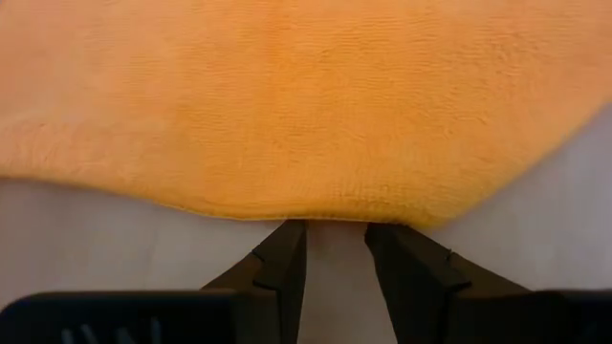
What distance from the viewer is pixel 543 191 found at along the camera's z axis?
3.90 inches

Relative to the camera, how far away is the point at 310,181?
0.104m

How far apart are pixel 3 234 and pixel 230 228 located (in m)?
0.092

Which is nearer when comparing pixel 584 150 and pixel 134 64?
pixel 584 150

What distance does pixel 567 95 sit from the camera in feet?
0.332

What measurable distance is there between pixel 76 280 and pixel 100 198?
0.102ft

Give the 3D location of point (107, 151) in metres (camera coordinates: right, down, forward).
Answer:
(-0.074, -0.009, 0.113)

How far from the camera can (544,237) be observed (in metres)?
0.097

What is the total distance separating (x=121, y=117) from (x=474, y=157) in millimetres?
127

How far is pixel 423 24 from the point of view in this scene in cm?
10.9

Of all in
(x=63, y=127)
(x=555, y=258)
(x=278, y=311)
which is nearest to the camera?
(x=278, y=311)

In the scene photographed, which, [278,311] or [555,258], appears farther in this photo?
[555,258]

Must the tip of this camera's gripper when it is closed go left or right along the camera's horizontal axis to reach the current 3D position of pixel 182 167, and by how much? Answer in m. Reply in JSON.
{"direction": "left", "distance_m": 0.056}

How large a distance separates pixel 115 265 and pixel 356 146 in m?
0.098

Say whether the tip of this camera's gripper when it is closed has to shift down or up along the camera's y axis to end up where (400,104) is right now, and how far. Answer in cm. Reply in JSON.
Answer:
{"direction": "up", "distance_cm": 4.3}

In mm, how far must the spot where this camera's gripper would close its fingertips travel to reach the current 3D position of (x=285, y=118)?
43

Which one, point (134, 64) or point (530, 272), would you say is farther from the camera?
point (134, 64)

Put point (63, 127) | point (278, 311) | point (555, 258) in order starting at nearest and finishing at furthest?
point (278, 311) → point (555, 258) → point (63, 127)

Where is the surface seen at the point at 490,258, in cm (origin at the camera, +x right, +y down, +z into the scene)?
(5.7, 2.6, 9.7)

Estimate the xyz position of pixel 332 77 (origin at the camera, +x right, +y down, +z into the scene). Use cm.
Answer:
(0.8, -3.5, 11.1)

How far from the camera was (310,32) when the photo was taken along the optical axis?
114 mm

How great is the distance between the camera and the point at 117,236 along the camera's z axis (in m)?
0.115

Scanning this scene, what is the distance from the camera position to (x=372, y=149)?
0.104 m

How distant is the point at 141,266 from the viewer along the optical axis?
11.2 cm

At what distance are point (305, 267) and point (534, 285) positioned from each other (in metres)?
0.071

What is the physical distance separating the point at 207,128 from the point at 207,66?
25 millimetres

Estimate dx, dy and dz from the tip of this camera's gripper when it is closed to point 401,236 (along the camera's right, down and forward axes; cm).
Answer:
(1.5, -0.2, -2.6)
